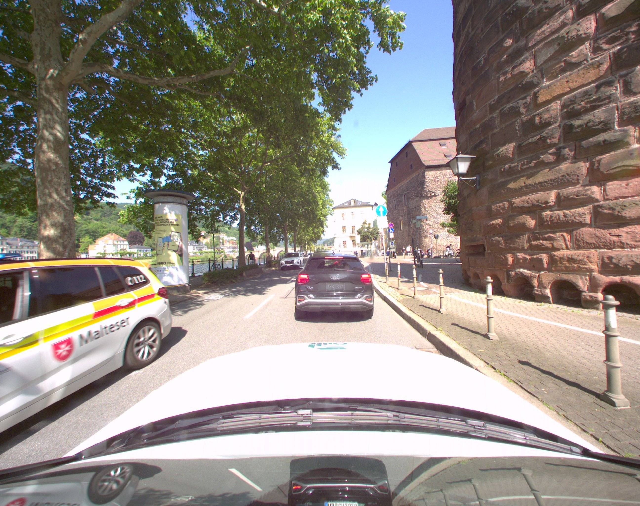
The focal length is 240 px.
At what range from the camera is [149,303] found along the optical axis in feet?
12.0

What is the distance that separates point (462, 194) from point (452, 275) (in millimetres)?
4461

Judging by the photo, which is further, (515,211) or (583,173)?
(515,211)

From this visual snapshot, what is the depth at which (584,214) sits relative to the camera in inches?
178

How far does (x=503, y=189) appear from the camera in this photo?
19.0 ft

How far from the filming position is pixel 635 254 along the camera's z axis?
4.05 metres

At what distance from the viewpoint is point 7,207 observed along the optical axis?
35.7ft

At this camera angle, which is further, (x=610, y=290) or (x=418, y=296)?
(x=418, y=296)

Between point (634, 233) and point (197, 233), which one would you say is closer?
point (634, 233)

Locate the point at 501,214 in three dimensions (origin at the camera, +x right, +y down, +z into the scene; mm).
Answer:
(4365, -913, 5921)

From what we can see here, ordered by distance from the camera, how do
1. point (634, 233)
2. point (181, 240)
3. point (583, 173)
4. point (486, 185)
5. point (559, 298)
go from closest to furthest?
point (634, 233), point (583, 173), point (559, 298), point (486, 185), point (181, 240)

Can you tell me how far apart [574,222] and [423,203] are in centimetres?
3765

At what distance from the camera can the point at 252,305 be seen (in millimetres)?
7093

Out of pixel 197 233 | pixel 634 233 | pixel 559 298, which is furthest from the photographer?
pixel 197 233

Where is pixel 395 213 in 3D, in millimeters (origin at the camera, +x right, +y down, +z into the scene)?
(15086, -8065, 50767)

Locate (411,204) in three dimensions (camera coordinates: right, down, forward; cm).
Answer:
(1583, -848, 4368)

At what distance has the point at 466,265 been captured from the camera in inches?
299

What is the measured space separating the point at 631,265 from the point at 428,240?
37.1 metres

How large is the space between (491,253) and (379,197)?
575 cm

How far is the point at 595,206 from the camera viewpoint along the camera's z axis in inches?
173

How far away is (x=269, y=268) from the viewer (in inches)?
991

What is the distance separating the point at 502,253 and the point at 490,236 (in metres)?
0.54

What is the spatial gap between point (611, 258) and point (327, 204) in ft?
120
